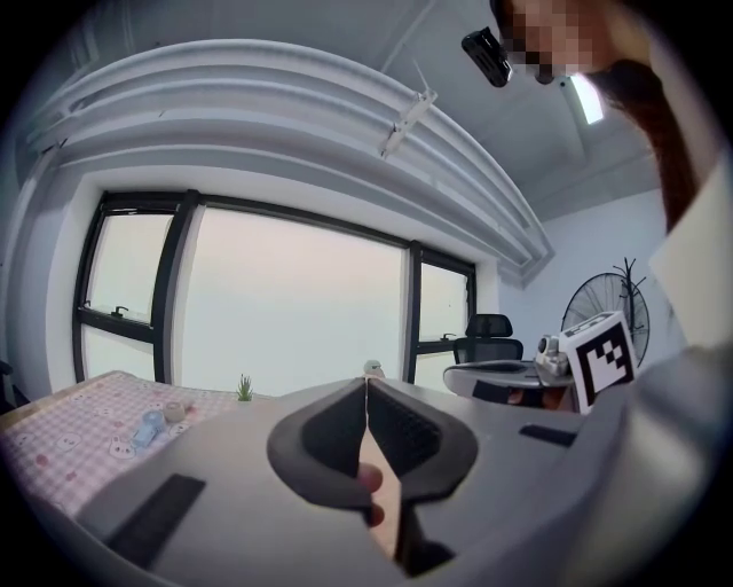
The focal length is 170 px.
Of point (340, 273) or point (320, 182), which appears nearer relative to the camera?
point (320, 182)

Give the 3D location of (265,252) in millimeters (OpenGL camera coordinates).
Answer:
(-645, 255, -1000)

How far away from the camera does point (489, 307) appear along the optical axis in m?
1.61

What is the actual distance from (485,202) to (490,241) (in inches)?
27.41

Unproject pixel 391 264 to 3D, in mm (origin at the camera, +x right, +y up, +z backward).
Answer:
(205, 234, -1405)

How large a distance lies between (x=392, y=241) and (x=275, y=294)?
0.95 metres

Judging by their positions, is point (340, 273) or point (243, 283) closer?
point (243, 283)

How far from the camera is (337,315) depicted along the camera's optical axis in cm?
116.3

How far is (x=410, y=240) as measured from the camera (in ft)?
4.65

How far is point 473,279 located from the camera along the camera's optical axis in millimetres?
1797

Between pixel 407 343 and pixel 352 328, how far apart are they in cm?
46.3

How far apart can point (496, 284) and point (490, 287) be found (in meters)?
0.07

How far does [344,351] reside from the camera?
3.786ft

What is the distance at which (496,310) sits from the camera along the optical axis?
1.53 meters

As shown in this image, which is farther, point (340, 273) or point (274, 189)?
point (340, 273)

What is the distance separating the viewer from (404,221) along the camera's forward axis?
1138mm

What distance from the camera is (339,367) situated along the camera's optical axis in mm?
1126
